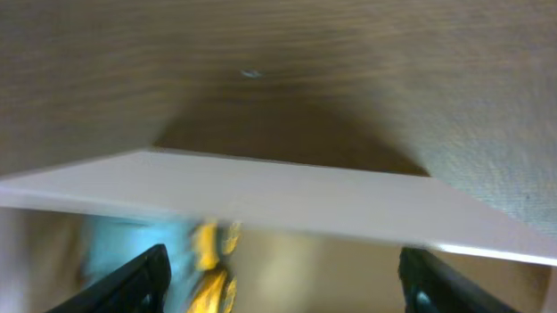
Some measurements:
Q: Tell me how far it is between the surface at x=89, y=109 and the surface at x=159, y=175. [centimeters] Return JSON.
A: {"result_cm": 10.0}
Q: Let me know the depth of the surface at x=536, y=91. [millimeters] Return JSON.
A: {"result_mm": 161}
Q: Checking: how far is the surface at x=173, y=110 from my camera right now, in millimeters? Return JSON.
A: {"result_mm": 186}
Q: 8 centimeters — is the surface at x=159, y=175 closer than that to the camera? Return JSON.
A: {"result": false}
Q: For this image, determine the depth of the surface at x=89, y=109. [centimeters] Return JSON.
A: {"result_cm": 19.3}
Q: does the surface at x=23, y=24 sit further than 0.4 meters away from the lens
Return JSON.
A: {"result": false}
